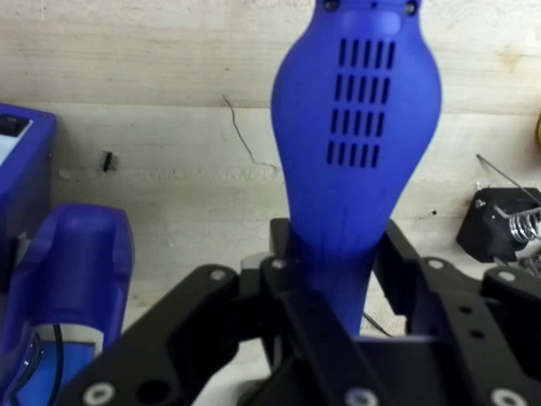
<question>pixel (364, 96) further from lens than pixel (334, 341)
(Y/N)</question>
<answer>Y</answer>
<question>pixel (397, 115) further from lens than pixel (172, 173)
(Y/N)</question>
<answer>N</answer>
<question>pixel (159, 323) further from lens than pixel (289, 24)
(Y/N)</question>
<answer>N</answer>
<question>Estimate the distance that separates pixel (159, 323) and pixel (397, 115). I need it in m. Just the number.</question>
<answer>0.088</answer>
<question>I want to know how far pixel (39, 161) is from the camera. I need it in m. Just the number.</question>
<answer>0.223</answer>
